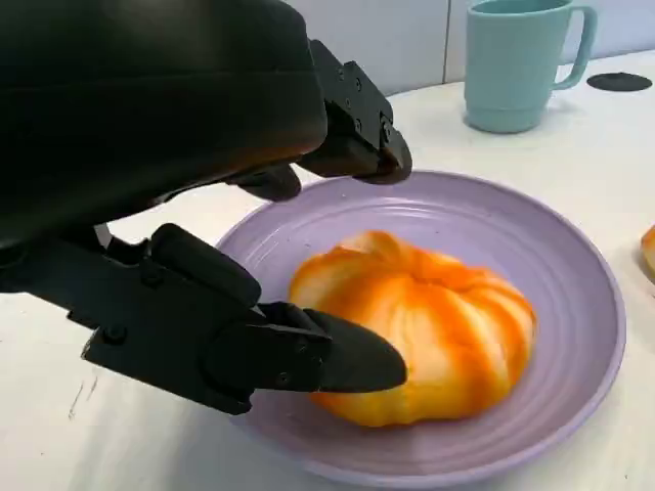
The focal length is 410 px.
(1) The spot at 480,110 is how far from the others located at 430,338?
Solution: ~0.261 meters
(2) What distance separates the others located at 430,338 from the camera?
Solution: ~0.142 meters
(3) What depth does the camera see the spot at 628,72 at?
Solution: ~0.408 meters
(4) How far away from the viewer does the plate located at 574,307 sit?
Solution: ~0.176 meters
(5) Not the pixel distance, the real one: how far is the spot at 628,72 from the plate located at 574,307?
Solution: ~0.368 meters
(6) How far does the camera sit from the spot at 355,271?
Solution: ~0.168 meters
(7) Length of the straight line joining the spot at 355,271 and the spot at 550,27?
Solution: ~0.249 meters
